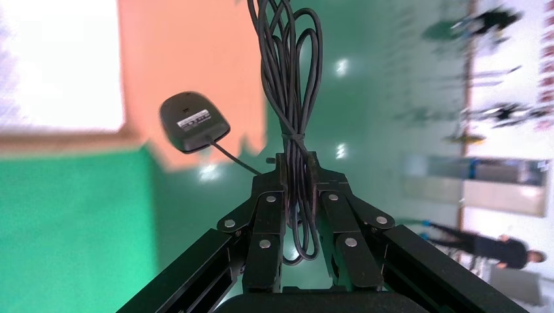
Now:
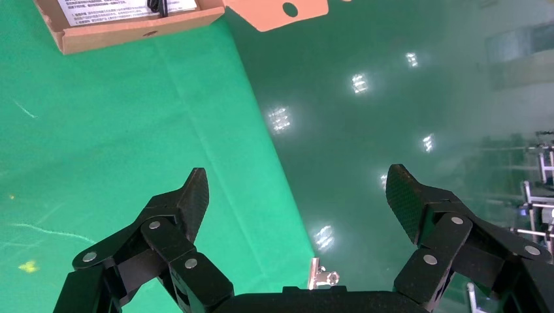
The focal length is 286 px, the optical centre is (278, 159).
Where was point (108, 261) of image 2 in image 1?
on the gripper
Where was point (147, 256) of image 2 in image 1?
on the gripper
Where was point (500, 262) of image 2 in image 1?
on the gripper
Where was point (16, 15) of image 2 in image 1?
out of view
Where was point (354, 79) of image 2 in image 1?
hidden
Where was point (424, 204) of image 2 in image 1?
on the gripper
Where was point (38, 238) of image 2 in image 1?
out of view
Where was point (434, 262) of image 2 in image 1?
on the gripper
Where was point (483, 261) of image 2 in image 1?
on the gripper
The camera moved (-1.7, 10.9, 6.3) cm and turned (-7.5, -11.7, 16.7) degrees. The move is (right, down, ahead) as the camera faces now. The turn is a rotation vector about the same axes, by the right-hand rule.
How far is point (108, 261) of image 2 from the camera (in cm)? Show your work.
Match in image 1: it moves with the camera, so can't triangulate
Estimated depth ≈ 8.6 cm
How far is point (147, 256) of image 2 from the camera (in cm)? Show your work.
Match in image 1: it moves with the camera, so can't triangulate
Estimated depth ≈ 9.8 cm
